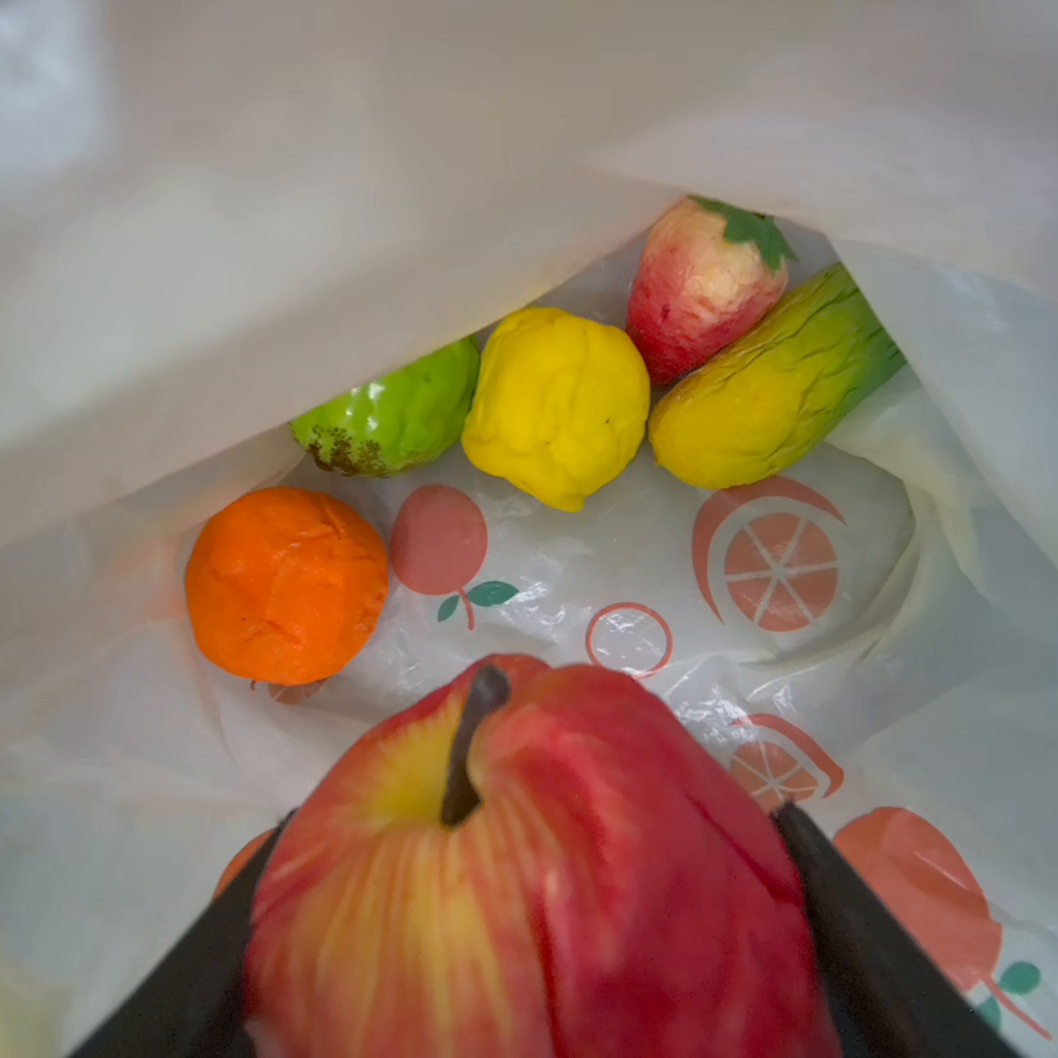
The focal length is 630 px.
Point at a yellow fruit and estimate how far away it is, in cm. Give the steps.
Location: (553, 432)
Opposite edges: (530, 494), (586, 320)
Span in the image = √((586 - 530)² + (494 - 320)²) = 183 px
Physical span ≈ 5.9 cm
Depth = focal length · physical span / span in the image = 630 · 5.9 / 183 = 20.3 cm
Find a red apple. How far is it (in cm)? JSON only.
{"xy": [528, 885], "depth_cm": 6.4}
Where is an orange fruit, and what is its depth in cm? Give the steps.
Location: (286, 575)
Opposite edges: (189, 562), (381, 609)
Span in the image = √((381 - 189)² + (609 - 562)²) = 198 px
Physical span ≈ 6.9 cm
Depth = focal length · physical span / span in the image = 630 · 6.9 / 198 = 22.0 cm
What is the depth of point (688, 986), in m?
0.062
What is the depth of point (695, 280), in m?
0.210
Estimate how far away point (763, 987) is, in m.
0.065
